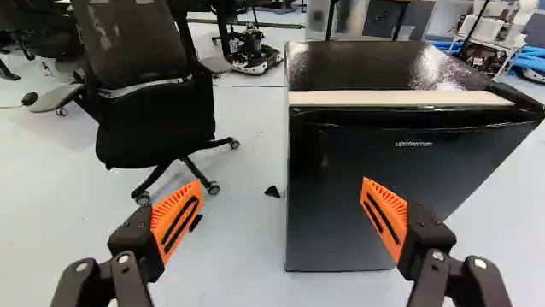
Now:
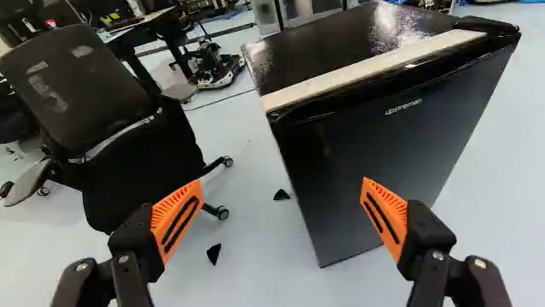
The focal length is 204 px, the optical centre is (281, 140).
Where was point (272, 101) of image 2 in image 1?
[298, 98]
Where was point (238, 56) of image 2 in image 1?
[278, 51]
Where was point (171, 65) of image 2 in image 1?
[214, 39]
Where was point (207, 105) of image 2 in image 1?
[234, 86]
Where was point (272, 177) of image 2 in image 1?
[270, 172]
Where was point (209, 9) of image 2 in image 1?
[266, 0]
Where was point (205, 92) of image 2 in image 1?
[236, 74]
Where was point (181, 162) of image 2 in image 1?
[194, 128]
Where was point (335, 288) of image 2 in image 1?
[292, 295]
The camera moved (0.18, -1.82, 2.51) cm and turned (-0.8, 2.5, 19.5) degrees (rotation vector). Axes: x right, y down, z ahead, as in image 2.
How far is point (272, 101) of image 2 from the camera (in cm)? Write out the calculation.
In image 1: (298, 98)
Lens distortion: small
Without the rotation = (298, 98) rotated by (0.8, -2.5, -19.5) degrees = (274, 93)
Shift in y = 93 - 101 = -8 px, too small to triangulate
Depth ≈ 34.5 cm
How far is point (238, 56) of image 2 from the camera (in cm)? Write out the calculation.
In image 1: (278, 51)
Lens distortion: small
Without the rotation = (278, 51) rotated by (0.8, -2.5, -19.5) degrees = (239, 55)
Shift in x = 239 - 238 = 1 px, too small to triangulate
Depth ≈ 257.7 cm
